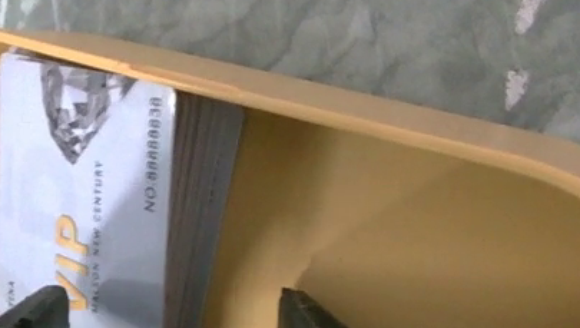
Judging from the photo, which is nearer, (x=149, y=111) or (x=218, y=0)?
(x=149, y=111)

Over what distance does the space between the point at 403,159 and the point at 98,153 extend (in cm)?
6.7

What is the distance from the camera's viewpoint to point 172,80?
4.40 inches

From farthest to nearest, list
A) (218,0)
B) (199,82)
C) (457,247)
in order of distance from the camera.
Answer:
(218,0)
(457,247)
(199,82)

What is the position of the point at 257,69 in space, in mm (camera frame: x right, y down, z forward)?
(-8, -21, 142)

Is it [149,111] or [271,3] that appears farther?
[271,3]

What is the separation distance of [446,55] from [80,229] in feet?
0.30

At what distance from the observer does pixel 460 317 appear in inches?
5.29

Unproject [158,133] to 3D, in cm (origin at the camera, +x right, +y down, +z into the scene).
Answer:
(-2.8, -0.6, 12.9)

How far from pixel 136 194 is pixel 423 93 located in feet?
0.21

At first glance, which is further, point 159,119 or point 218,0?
point 218,0

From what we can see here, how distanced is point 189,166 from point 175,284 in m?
0.03

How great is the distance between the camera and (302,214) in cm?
15.0

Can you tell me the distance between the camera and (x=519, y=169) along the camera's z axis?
0.09 m

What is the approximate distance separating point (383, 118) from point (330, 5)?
0.05 m

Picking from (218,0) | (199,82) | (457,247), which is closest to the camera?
(199,82)

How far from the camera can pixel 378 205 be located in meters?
0.14

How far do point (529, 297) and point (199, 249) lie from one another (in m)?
0.07

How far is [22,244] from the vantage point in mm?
157

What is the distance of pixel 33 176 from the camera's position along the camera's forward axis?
0.15m

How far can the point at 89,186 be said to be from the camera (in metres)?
0.14

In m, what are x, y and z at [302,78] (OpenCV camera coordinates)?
(0.002, -0.020, 0.150)

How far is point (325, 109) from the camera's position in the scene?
0.10 metres
